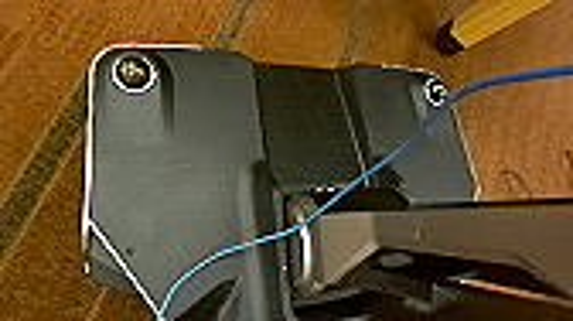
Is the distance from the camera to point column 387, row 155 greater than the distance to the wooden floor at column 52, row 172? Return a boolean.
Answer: False
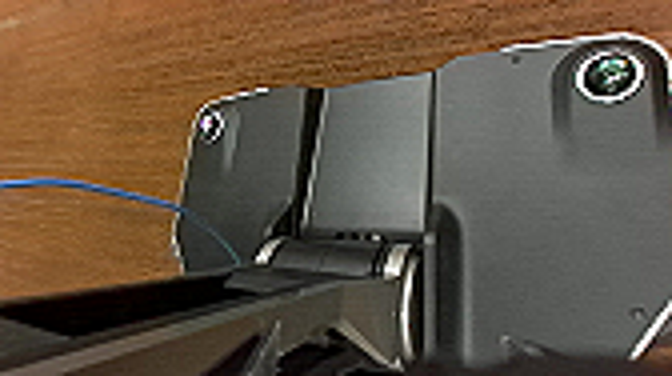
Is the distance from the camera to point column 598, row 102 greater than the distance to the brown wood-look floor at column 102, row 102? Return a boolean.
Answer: False
